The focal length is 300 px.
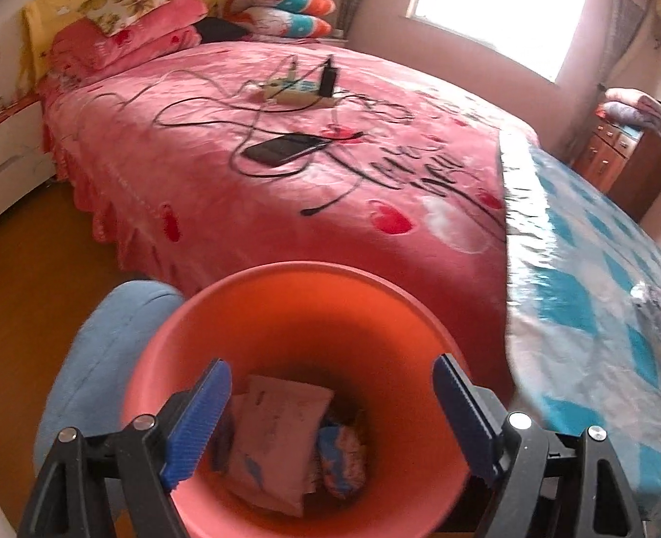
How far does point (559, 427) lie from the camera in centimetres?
8.9

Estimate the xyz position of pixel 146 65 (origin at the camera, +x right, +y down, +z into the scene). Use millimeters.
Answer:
(-743, -832, 831)

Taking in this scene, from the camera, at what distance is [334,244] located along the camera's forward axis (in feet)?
0.958

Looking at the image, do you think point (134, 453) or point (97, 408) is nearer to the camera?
point (134, 453)

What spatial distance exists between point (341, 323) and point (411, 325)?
0.209 ft

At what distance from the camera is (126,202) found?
44.0cm

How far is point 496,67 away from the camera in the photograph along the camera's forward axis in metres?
1.828

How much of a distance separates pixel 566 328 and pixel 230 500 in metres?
0.294

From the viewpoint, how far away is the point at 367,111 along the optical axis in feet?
1.990

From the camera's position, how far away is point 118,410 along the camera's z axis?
0.166 m

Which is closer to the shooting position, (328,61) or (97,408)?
(97,408)

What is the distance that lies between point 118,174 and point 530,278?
616 millimetres

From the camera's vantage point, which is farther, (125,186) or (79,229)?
(79,229)

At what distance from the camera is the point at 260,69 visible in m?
0.793

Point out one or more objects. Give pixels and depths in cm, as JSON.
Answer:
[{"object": "orange-pink bin", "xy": [286, 303], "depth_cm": 23.6}, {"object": "blue cushioned stool", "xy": [96, 348], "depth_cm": 17.1}, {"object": "pink paper packet", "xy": [277, 430], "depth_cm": 25.9}, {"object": "pink bed", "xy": [270, 217], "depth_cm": 31.5}, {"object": "blue-and-pink wrapper", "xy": [344, 456], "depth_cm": 25.3}]

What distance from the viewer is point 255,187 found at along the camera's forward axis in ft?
1.090

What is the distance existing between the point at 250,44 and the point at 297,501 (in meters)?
1.734

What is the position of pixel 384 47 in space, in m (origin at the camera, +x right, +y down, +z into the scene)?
(0.500, -2.078, 2.223)
